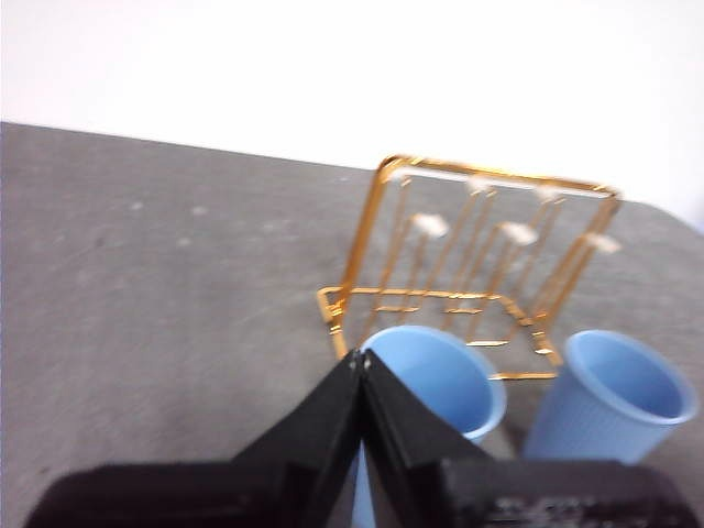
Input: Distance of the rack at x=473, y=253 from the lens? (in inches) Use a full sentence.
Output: Measured from the camera, the rack at x=473, y=253 is 26.2 in away.
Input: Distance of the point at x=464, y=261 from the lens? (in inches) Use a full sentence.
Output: Measured from the camera, the point at x=464, y=261 is 25.3 in away.
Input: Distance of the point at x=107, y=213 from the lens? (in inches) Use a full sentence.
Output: Measured from the camera, the point at x=107, y=213 is 20.8 in away.
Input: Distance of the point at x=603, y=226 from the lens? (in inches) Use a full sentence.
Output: Measured from the camera, the point at x=603, y=226 is 19.1 in away.
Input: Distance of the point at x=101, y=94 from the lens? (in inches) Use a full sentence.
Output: Measured from the camera, the point at x=101, y=94 is 26.1 in away.
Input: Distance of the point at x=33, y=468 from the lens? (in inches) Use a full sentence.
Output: Measured from the camera, the point at x=33, y=468 is 11.4 in away.
